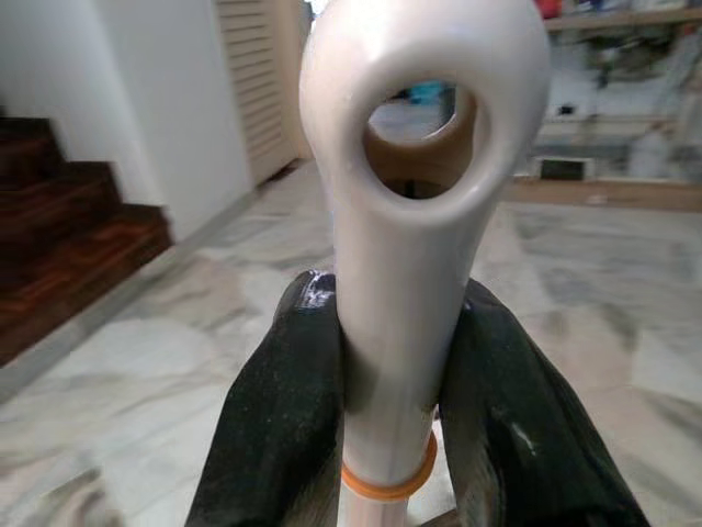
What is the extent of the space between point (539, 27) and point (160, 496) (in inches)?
43.46

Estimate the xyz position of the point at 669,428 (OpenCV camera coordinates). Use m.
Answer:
(0.677, 0.359, 0.963)

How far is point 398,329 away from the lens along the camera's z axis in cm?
6.9

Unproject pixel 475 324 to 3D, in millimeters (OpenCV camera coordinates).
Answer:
(20, 11, 75)

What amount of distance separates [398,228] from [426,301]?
0.013 metres

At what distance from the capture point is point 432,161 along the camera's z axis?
0.213 feet

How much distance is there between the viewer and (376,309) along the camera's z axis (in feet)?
0.222

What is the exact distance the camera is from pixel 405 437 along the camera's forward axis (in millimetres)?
92

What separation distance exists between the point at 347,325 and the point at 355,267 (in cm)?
1.2

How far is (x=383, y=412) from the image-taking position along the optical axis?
8.5 cm

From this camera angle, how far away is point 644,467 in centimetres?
90.8

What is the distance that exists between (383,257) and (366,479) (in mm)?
63

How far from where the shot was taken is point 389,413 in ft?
0.279

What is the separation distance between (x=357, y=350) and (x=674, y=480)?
3.645ft

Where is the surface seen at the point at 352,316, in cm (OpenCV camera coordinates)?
(0.0, 0.9, 7.1)

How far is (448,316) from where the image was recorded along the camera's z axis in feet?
0.234

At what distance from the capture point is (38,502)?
967 millimetres
